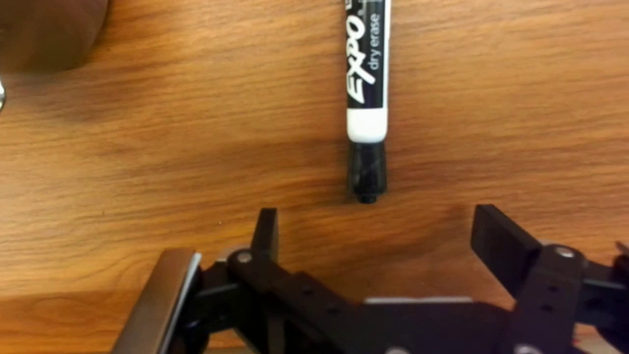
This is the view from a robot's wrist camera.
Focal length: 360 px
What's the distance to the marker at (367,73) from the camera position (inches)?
approximately 6.0 inches

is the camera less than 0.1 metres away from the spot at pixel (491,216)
no

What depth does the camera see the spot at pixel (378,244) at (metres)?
approximately 0.189 metres

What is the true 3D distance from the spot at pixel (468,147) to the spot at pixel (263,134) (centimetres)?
approximately 9.8 centimetres

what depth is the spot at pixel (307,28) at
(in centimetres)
approximately 16.0 centimetres

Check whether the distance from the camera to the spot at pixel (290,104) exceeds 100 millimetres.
yes

